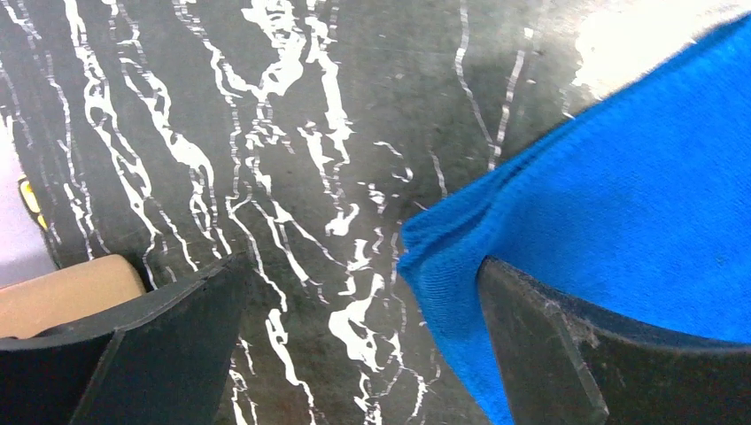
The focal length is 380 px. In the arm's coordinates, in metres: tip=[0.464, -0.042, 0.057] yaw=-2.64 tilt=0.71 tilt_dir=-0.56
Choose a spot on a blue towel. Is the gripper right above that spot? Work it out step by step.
Blue towel: pixel (611, 212)
Going straight down, the gripper lands at: (394, 233)
Gap right in the image ≈ 0.085 m
Gap up in the image ≈ 0.022 m
Image right, in the arm's axes = (cos(yaw), sin(yaw)) = (cos(-2.64), sin(-2.64)) = (-0.877, -0.481)
Image up, in the arm's axes = (-sin(yaw), cos(yaw)) = (0.481, -0.877)
Move = gap right * image right + gap up * image up = 0.085 * (-0.877, -0.481) + 0.022 * (0.481, -0.877) = (-0.064, -0.060) m
Goal = tip + move = (0.464, -0.042) + (-0.064, -0.060) = (0.400, -0.102) m
Distance to move = sqrt((-0.064)^2 + (-0.060)^2) = 0.088 m
Lined up (within 0.02 m)? 0.088 >= 0.02, so no
